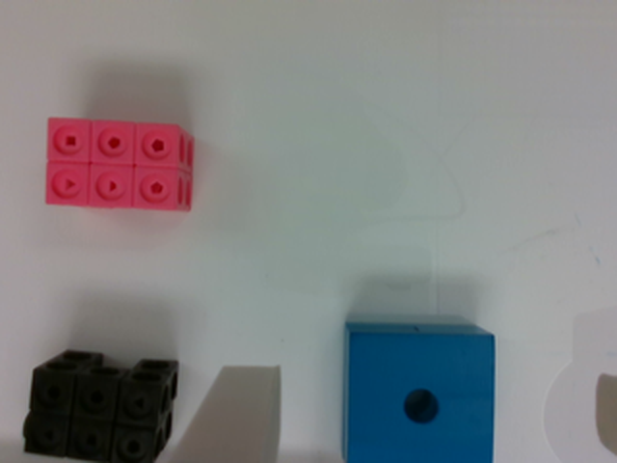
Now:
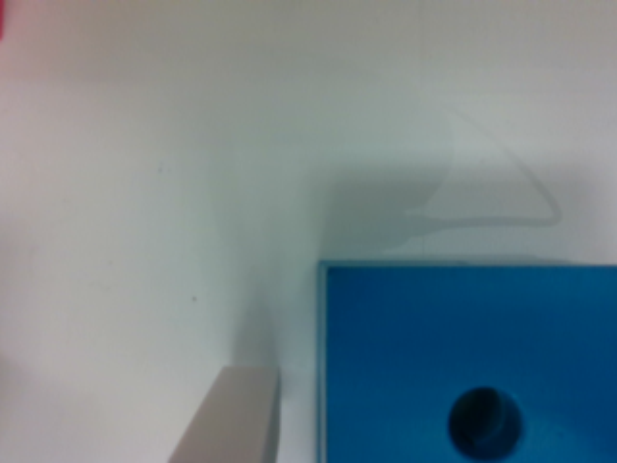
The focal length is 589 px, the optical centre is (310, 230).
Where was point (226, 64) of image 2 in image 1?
[300, 223]
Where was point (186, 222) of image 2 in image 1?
[278, 301]
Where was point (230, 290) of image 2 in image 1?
[299, 336]
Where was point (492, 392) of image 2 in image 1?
[425, 390]
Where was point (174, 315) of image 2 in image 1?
[272, 348]
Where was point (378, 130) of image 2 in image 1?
[376, 256]
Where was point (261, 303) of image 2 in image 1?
[315, 343]
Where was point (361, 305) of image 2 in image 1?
[364, 350]
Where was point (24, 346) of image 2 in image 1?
[198, 361]
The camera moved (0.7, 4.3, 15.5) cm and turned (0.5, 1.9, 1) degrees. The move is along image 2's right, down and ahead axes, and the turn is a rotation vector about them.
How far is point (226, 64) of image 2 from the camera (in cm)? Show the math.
Match in image 1: (300, 223)
Lens distortion: small
Without the rotation = (300, 223) rotated by (-0.5, -1.9, -1) degrees = (280, 228)
Disparity in y = 228 - 64 = 164 px
Pixels from centre = 228 - 230 = -2 px
Depth = (focal length * move down - pixels from centre * move ahead) / disparity = (589 * 4.3 - (-2) * 15.5) / 164 = (2532.7 - (-31)) / 164 = 2563.7 / 164 = 15.6 cm
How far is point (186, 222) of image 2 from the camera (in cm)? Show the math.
Match in image 1: (278, 301)
Lens distortion: small
Without the rotation = (278, 301) rotated by (-0.5, -1.9, -1) degrees = (260, 307)
Disparity in y = 307 - 222 = 85 px
Pixels from centre = 307 - 230 = 77 px
Depth = (focal length * move down - pixels from centre * move ahead) / disparity = (589 * 4.3 - 77 * 15.5) / 85 = (2532.7 - 1193.5) / 85 = 1339.2 / 85 = 15.8 cm
